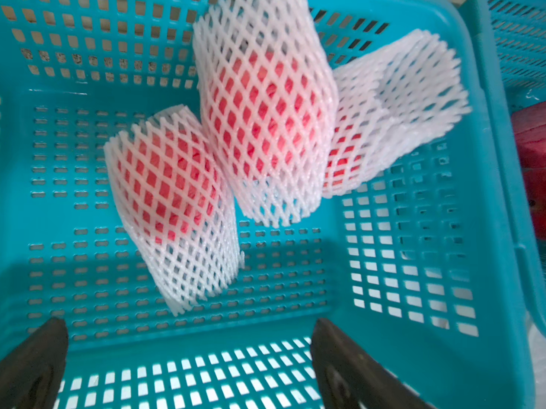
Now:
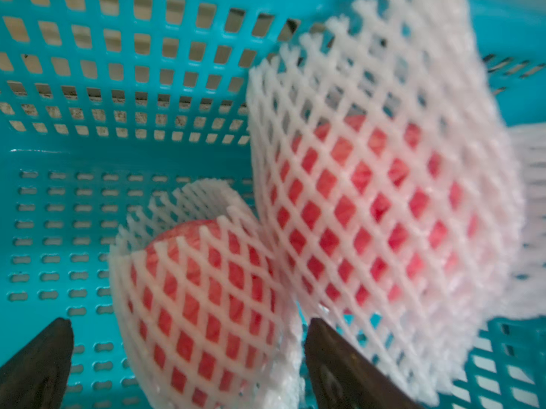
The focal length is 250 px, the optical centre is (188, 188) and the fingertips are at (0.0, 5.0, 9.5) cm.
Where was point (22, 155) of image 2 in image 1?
[36, 94]
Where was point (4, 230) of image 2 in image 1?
[25, 148]
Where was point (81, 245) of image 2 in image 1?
[82, 161]
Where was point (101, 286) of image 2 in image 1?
[98, 189]
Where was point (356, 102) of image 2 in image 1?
[244, 37]
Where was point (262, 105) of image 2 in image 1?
[201, 46]
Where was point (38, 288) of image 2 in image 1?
[53, 189]
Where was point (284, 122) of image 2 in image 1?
[212, 56]
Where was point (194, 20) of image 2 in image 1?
out of view
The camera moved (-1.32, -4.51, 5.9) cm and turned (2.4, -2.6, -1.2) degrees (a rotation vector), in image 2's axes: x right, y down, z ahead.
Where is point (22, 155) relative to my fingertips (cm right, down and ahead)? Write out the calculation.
Match in image 1: (36, 94)
Lens distortion: small, but non-square pixels can throw off triangulation
Depth ≈ 14.5 cm
Right of the camera = (x - centre x) * depth / focal length = (22 - 188) * 14.5 / 250 = -9.6 cm
Down from the camera = (y - centre y) * depth / focal length = (155 - 188) * 14.5 / 250 = -1.9 cm
From the fingertips = (right, down, depth) - fingertips = (-9.6, -1.9, 14.5) - (0.0, 5.0, 9.5) = (-9.6, -6.9, 5.0) cm
Between the fingers? no
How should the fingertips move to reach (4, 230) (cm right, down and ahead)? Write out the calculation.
Match in image 1: (25, 148)
Lens distortion: small, but non-square pixels can throw off triangulation
Depth ≈ 13.8 cm
Right of the camera = (x - centre x) * depth / focal length = (4 - 188) * 13.8 / 250 = -10.2 cm
Down from the camera = (y - centre y) * depth / focal length = (230 - 188) * 13.8 / 250 = 2.3 cm
From the fingertips = (right, down, depth) - fingertips = (-10.2, 2.3, 13.8) - (0.0, 5.0, 9.5) = (-10.2, -2.7, 4.3) cm
Between the fingers? no
